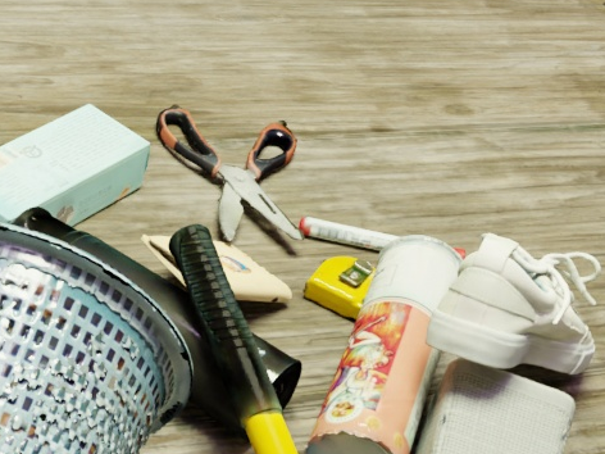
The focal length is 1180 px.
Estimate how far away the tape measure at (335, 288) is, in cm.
96.5
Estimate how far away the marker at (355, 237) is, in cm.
102.2
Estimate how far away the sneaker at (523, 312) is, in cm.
85.9
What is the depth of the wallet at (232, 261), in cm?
92.6
